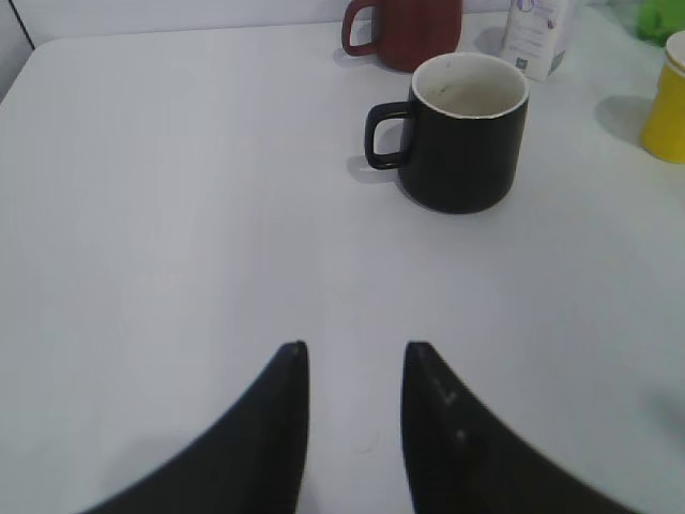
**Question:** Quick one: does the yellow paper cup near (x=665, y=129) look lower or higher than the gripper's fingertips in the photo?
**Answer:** higher

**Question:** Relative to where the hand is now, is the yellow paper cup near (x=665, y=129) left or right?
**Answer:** right

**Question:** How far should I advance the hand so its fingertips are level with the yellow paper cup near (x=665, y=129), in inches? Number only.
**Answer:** 12.7

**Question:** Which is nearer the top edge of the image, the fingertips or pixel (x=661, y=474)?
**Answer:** the fingertips

